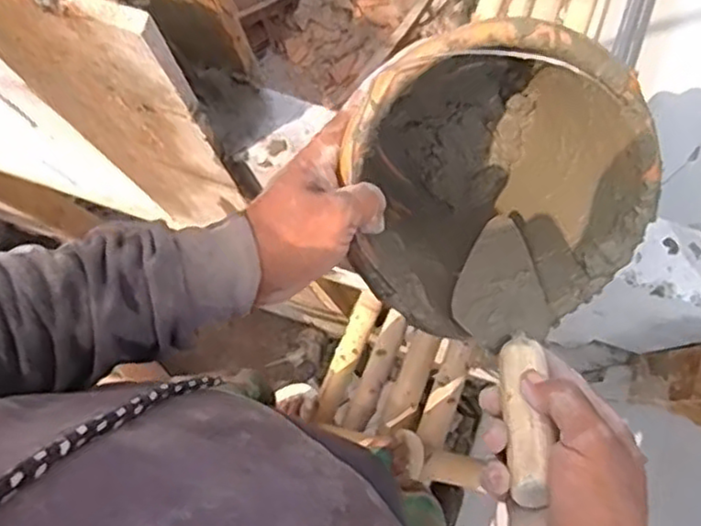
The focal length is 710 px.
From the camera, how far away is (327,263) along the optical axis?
17.97 inches

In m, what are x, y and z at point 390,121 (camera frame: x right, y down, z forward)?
(0.038, -0.131, 0.657)

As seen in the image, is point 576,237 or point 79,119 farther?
point 79,119

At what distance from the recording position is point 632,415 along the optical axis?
42.71 inches

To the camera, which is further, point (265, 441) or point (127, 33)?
point (127, 33)

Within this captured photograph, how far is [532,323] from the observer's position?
570mm

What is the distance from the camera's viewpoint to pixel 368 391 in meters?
1.504

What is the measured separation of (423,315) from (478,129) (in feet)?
0.678

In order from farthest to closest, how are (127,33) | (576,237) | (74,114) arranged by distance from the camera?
(74,114) → (576,237) → (127,33)

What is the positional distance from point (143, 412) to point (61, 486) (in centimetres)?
8.4

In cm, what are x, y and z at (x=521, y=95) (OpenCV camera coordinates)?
(15.7, -15.4, 64.0)

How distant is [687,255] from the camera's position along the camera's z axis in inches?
26.65

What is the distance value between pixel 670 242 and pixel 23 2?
58.5 centimetres

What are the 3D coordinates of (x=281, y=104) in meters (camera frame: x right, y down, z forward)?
(-0.070, -0.163, 0.740)

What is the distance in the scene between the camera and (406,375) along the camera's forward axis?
1.504 metres

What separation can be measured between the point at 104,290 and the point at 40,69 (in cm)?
29.5

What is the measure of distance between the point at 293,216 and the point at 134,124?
30.3 cm

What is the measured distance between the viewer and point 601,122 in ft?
1.745

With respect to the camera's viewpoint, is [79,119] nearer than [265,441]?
No

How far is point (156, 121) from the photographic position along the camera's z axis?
0.657 metres

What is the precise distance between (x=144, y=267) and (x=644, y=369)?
0.804 m

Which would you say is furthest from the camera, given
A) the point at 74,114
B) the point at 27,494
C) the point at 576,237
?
the point at 74,114

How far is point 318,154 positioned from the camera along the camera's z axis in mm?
478
